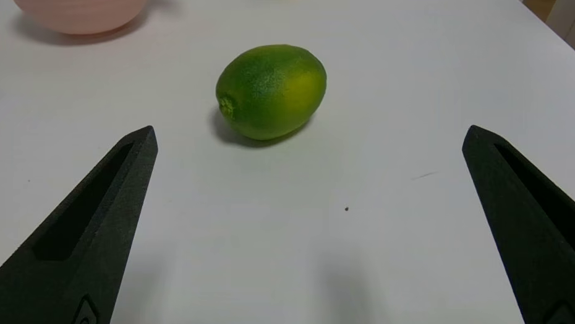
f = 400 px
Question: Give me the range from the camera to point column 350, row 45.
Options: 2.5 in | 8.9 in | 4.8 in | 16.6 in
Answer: 16.6 in

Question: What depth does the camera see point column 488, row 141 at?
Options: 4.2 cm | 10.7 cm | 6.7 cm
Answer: 10.7 cm

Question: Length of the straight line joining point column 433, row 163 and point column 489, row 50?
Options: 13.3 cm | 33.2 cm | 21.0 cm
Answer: 21.0 cm

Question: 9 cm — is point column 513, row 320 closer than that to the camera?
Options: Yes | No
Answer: No

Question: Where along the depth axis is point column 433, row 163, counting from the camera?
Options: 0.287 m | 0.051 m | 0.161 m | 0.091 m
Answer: 0.287 m

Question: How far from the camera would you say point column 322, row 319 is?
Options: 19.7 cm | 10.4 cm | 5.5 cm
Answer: 19.7 cm

